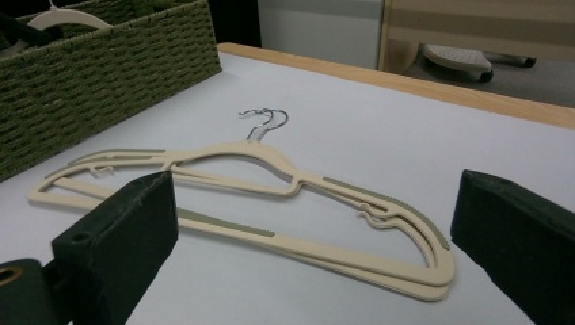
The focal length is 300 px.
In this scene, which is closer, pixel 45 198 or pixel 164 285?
pixel 164 285

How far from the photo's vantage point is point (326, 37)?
5.043ft

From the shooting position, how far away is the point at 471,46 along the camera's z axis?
1247mm

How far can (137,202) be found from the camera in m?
0.070

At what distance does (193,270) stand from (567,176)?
34.3cm

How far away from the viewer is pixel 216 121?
0.405 metres

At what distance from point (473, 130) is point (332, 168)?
174 mm

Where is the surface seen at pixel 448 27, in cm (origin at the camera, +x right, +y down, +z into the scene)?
(69.3, -57.9, 125.7)

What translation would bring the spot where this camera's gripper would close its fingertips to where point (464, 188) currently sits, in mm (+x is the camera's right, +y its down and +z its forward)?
(43, 1, -27)

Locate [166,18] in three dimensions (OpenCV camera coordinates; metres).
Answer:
(-0.176, -0.210, 0.427)

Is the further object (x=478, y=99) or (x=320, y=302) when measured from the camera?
(x=478, y=99)

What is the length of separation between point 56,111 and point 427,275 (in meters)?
0.438

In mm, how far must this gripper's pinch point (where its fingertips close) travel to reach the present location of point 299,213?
160

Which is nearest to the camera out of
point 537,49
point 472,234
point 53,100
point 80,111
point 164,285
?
point 472,234

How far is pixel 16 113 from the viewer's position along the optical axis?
333 millimetres

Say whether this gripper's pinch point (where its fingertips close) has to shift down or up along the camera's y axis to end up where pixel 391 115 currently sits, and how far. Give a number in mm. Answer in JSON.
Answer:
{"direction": "up", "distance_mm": 66}

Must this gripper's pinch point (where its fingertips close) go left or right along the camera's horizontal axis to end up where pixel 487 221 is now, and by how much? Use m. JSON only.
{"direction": "right", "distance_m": 0.045}

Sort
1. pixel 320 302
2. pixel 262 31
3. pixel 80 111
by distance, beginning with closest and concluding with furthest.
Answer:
1. pixel 320 302
2. pixel 80 111
3. pixel 262 31

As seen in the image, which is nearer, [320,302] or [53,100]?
[320,302]

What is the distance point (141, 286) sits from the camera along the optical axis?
0.233 feet

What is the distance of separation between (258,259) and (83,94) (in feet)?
1.065

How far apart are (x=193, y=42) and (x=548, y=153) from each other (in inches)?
19.21

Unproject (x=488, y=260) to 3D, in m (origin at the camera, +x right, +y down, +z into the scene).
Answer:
(0.054, 0.027, 0.079)

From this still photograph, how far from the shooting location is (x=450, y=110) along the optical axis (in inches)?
14.71

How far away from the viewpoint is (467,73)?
5.657ft

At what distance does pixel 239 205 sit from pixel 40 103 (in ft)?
0.910

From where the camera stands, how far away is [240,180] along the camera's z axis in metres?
0.305
